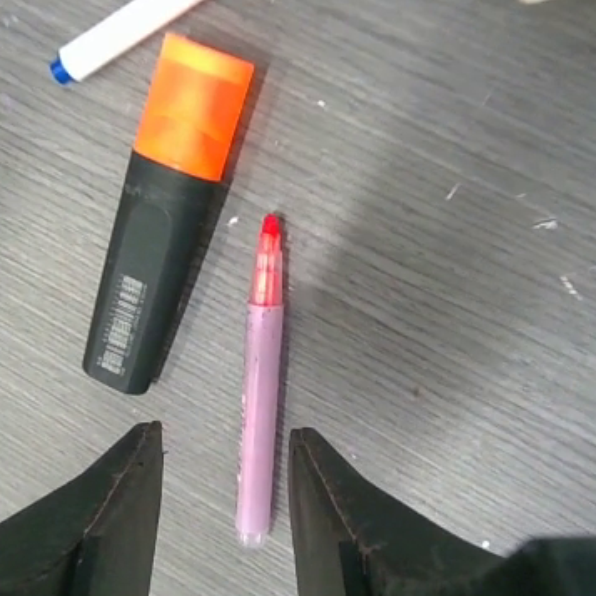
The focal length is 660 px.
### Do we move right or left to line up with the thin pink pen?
right

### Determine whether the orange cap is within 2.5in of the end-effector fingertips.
no

